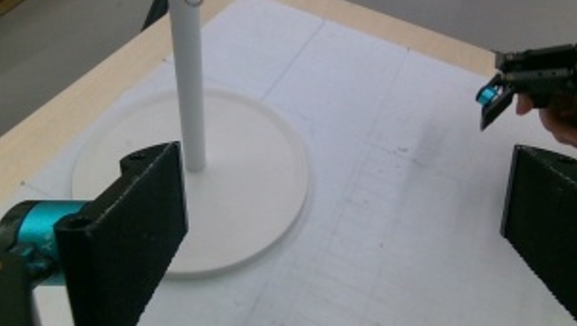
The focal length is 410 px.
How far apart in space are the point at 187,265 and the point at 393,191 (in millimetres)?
203

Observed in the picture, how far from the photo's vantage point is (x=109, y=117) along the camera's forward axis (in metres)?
0.41

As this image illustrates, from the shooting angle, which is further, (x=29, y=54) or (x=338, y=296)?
(x=29, y=54)

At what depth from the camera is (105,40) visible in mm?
1487

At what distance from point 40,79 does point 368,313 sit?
4.516ft

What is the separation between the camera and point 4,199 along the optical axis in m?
0.35

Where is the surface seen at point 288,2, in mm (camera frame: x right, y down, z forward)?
(0, -243, 620)

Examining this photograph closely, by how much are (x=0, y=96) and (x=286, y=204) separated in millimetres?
1275

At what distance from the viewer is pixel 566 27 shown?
1.90 meters

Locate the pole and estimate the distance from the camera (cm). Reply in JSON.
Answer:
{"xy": [187, 81], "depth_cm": 29.9}

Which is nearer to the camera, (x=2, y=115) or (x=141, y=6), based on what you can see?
(x=2, y=115)

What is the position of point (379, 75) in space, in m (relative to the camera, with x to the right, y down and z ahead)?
(0.116, -0.111, 0.516)

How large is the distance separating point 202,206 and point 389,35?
39.1 centimetres

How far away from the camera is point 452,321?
327mm

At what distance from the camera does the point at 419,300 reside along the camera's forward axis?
33.5 cm

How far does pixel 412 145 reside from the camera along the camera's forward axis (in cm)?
44.4

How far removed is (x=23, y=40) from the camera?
1439 millimetres

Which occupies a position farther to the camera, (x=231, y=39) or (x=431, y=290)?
(x=231, y=39)
